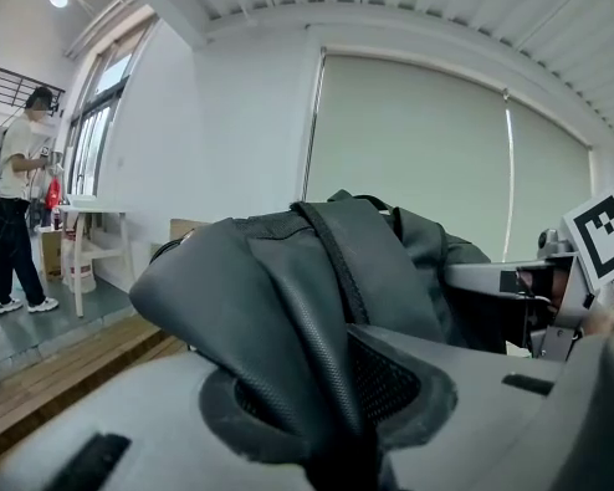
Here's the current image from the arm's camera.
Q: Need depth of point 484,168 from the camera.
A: 1.080 meters.
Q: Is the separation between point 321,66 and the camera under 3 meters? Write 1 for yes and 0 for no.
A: 1
